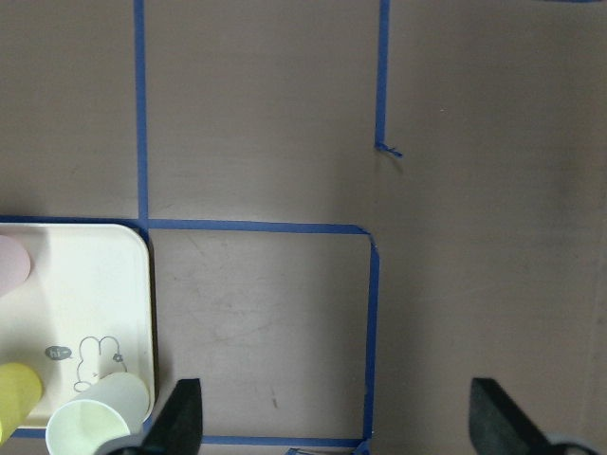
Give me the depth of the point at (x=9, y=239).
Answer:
About 43.9 cm.
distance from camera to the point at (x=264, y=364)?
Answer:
About 47.3 cm.
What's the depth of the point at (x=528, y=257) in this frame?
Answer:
About 46.1 cm.
